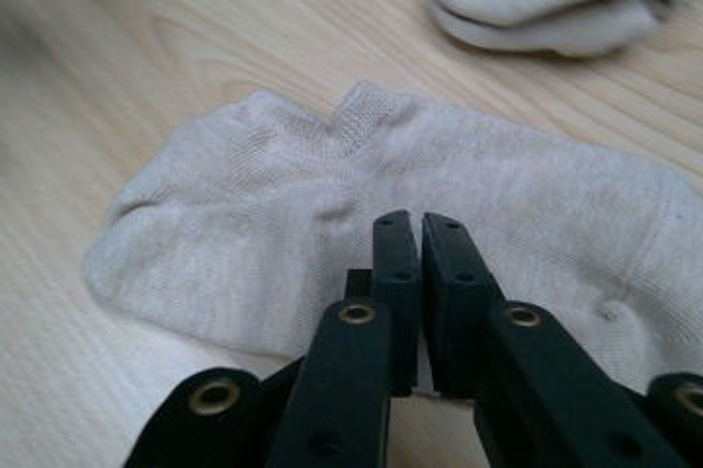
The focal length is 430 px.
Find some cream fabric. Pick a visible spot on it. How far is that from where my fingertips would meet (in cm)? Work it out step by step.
Where the fingertips would meet: at (413, 258), depth ≈ 11.2 cm
Cream fabric: at (580, 28), depth ≈ 13.4 cm
Forward = object depth - fingertip depth = 13.4 - 11.2 = 2.2 cm
Right of the fingertips ≈ 5.5 cm
Down from the fingertips ≈ -7.2 cm
Straight-line distance = sqrt(forward^2 + right^2 + down^2) = sqrt(2.2^2 + 5.5^2 + (-7.2)^2) = 9.3 cm
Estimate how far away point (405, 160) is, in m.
0.12
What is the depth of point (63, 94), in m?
0.14
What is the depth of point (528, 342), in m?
0.06
